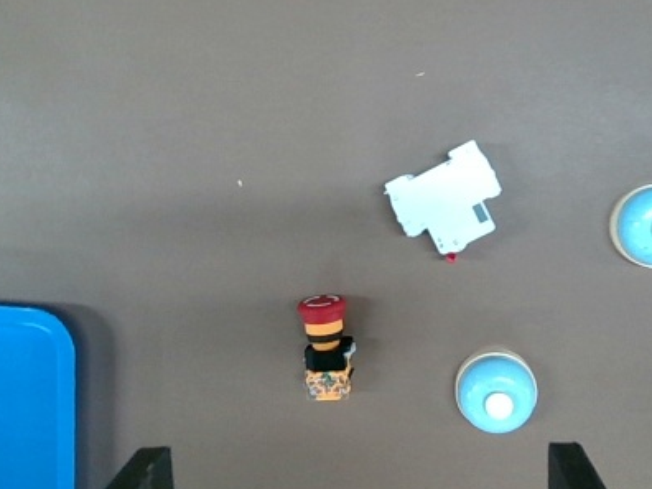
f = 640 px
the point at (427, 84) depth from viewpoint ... 0.486 m.
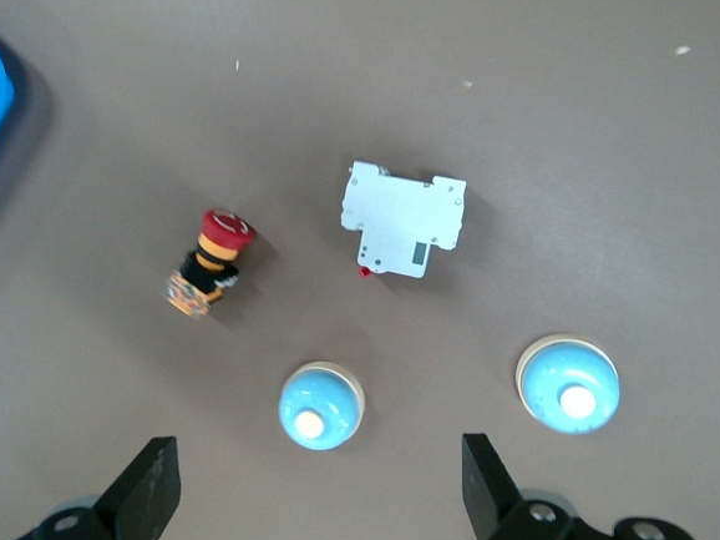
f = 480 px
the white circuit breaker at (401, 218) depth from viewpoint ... 0.311 m.
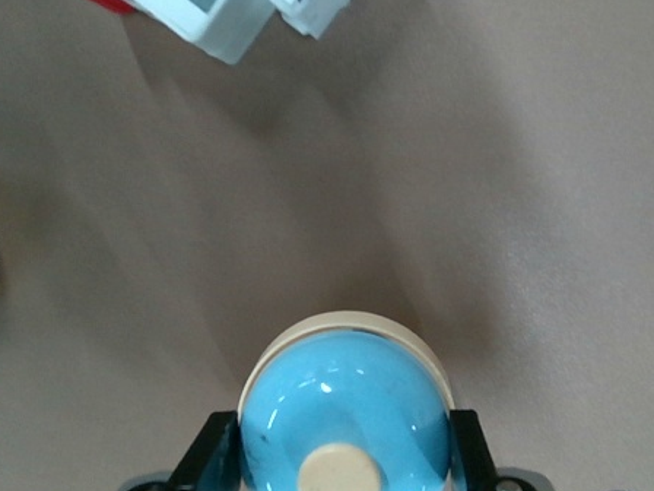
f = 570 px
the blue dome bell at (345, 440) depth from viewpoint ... 0.137 m.
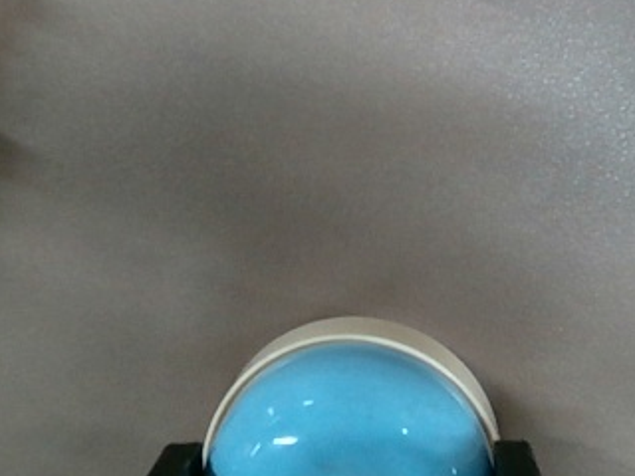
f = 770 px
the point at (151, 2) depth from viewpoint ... 0.165 m.
